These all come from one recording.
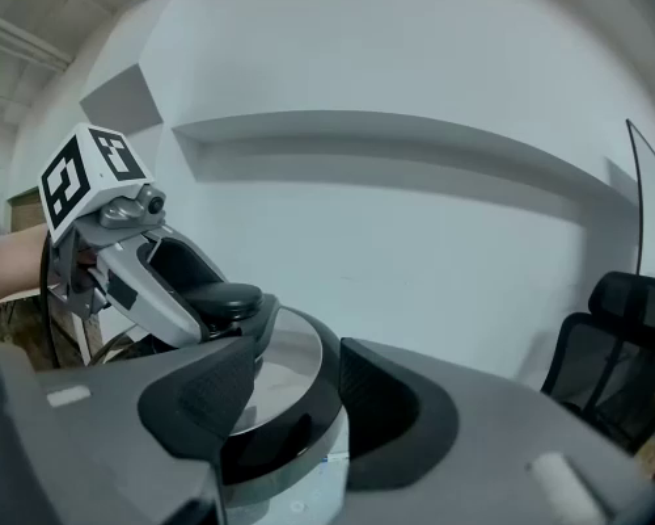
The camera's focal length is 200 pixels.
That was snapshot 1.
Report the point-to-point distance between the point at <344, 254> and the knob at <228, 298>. 19.6 inches
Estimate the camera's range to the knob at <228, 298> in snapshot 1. 5.1 inches
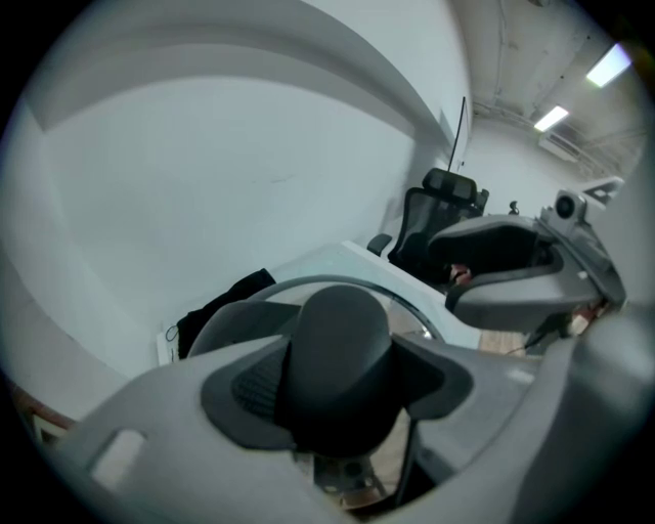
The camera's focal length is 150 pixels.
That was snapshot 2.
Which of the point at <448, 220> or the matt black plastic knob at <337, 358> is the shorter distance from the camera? the matt black plastic knob at <337, 358>
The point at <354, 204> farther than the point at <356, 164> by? 5.2 inches
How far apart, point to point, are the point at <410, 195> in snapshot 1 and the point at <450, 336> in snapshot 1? 19.3 inches
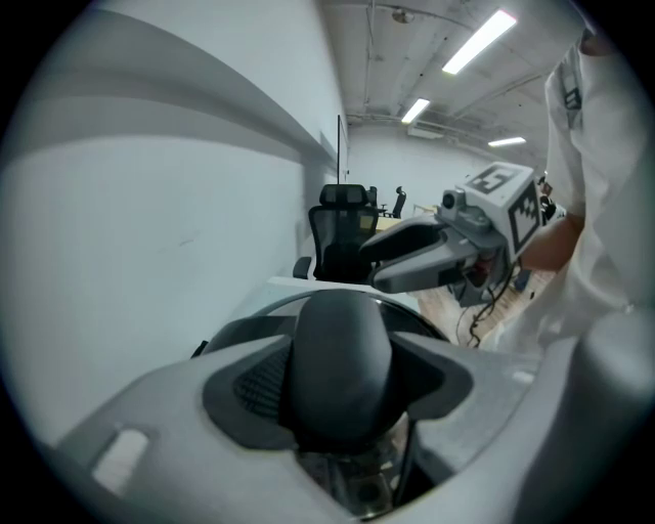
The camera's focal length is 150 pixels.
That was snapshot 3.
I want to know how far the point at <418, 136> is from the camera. 145.8 inches
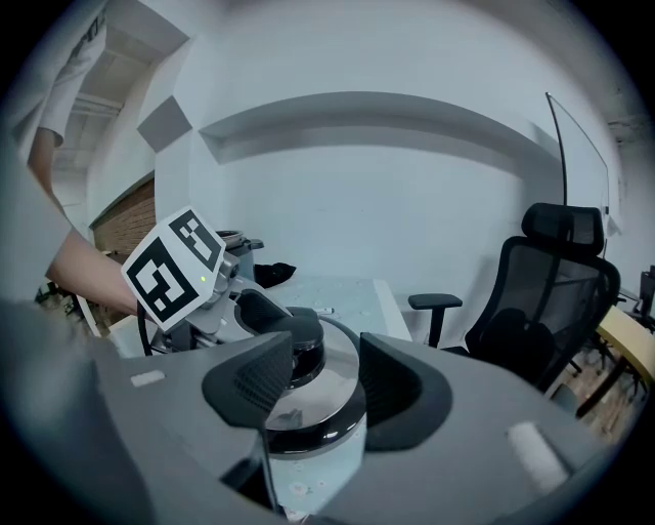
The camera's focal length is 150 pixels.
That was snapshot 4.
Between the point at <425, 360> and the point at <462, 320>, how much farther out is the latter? 24.4 inches
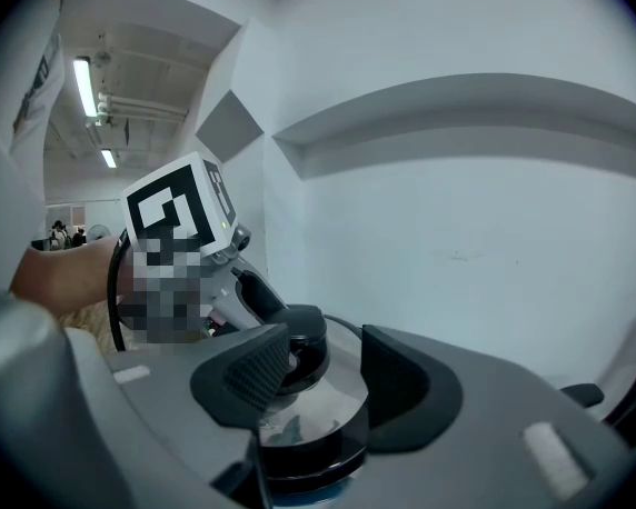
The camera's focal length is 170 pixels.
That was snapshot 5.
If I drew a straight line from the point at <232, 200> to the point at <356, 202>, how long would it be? 21.6 inches
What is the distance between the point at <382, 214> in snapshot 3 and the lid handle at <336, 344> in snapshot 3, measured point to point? 170.4 inches
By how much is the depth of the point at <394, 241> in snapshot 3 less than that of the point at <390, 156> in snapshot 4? 14.9 inches
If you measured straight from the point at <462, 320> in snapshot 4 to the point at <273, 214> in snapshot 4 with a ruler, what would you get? 45.8 inches
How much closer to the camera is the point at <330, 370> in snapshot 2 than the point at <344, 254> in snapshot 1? 21.3 inches
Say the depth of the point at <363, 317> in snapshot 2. 3.8 inches
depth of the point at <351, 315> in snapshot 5 24.7 inches
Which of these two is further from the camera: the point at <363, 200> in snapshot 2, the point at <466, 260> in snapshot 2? the point at <363, 200> in snapshot 2
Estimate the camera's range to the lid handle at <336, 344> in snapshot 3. 3.5 inches
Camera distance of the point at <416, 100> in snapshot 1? 15.4 inches
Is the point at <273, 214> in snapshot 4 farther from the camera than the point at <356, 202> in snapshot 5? yes
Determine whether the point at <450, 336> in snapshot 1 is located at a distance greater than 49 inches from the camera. no
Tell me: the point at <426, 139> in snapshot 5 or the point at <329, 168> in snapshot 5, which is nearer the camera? the point at <426, 139> in snapshot 5
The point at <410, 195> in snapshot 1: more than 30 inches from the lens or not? no
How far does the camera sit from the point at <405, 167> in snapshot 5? 17.2 inches
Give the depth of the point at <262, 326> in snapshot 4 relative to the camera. 7.0 inches
